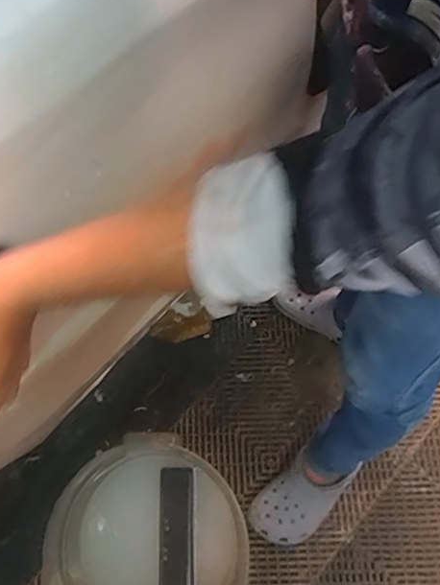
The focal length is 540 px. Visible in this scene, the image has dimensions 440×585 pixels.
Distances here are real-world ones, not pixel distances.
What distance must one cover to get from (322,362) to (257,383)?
15.0cm

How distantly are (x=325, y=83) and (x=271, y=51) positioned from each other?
3.16 inches

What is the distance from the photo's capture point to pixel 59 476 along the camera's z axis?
1137mm

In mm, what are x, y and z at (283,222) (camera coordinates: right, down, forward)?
(34, -38, 286)

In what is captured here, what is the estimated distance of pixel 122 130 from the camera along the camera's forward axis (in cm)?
43.6

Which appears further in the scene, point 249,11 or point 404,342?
point 404,342

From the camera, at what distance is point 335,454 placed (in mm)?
986

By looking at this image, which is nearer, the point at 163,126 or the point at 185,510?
the point at 163,126

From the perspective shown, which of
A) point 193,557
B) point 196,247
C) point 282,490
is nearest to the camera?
point 196,247

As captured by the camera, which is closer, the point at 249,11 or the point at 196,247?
the point at 196,247

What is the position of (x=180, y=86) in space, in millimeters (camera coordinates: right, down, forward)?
(-35, -182, 461)

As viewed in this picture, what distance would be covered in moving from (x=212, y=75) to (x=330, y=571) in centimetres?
100.4

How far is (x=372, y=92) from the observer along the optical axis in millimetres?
468

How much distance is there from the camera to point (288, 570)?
1115 millimetres

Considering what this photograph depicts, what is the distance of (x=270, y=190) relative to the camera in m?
0.294

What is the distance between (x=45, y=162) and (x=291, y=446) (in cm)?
93.1

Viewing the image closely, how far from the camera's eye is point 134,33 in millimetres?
382

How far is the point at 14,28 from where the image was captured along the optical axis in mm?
321

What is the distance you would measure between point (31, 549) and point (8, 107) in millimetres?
1024

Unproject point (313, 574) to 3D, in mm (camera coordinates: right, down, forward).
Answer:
(181, 551, 1106)

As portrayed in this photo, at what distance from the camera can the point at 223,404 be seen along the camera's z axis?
1211mm

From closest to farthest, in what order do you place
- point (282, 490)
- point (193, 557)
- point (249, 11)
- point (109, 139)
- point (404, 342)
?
point (109, 139)
point (249, 11)
point (404, 342)
point (193, 557)
point (282, 490)

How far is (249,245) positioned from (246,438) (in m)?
0.959
